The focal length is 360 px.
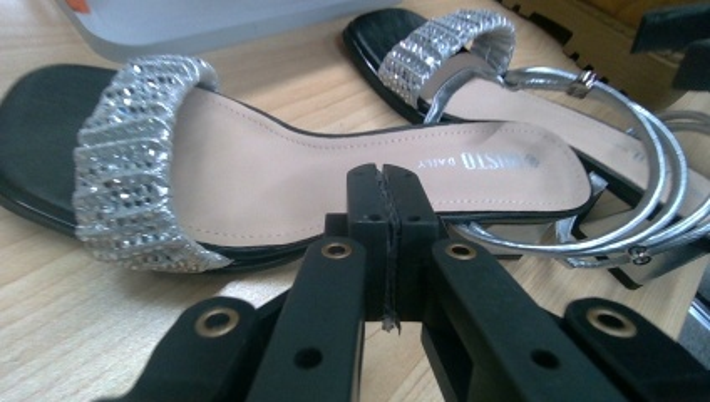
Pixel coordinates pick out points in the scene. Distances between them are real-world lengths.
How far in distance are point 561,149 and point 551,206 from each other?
0.123 ft

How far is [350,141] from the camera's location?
16.8 cm

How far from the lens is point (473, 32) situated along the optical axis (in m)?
0.21

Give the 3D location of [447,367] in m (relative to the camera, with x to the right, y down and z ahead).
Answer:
(0.019, 0.033, 0.071)

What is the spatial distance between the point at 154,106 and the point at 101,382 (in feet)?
0.30

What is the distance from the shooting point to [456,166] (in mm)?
152

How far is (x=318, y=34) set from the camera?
245mm

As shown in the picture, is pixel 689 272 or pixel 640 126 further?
pixel 689 272

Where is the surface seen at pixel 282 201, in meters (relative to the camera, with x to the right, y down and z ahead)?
(-0.029, 0.001, 0.147)

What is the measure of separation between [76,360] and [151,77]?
97 mm

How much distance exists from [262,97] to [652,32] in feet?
0.75

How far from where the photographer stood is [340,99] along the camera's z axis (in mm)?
217

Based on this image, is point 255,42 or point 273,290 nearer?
point 273,290

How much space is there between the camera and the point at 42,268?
12.7 cm

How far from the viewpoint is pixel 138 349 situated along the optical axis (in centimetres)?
12.3

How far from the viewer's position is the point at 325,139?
0.17 m

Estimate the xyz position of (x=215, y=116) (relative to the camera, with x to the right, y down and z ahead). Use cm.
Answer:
(-6.1, -3.7, 15.9)

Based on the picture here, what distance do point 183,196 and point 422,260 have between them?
0.328ft

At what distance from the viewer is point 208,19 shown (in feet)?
0.68

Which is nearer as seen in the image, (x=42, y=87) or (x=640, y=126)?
(x=42, y=87)

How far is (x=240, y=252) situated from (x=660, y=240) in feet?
0.58

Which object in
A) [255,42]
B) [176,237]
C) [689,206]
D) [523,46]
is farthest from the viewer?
[523,46]

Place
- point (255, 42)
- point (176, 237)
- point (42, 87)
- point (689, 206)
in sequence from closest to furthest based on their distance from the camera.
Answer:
point (176, 237) < point (42, 87) < point (689, 206) < point (255, 42)
